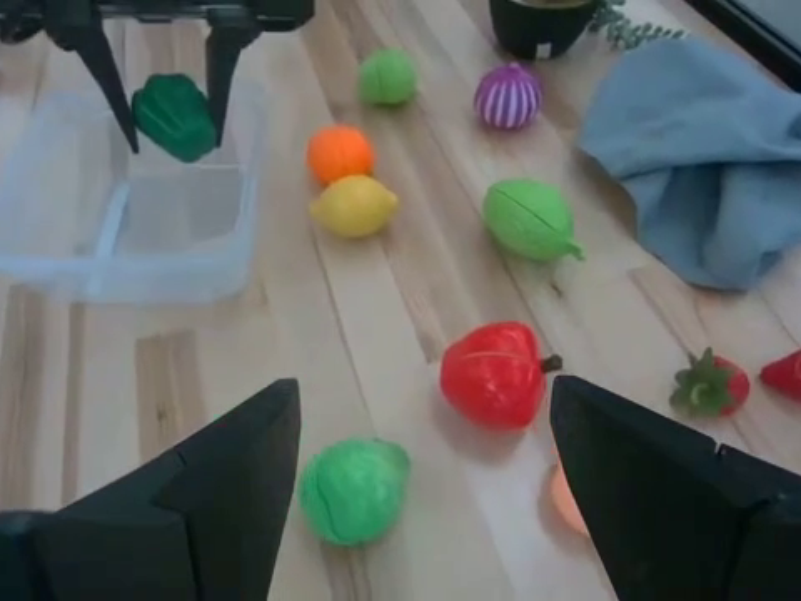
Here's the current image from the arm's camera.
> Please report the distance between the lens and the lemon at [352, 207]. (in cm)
37.3 centimetres.
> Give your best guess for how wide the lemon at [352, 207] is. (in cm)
4.5 centimetres.
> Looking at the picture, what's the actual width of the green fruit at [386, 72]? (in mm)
49 millimetres.
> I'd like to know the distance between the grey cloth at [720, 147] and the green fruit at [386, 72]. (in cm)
25.8 centimetres.
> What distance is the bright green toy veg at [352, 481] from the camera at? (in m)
0.261 metres.
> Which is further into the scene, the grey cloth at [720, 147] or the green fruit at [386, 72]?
The green fruit.
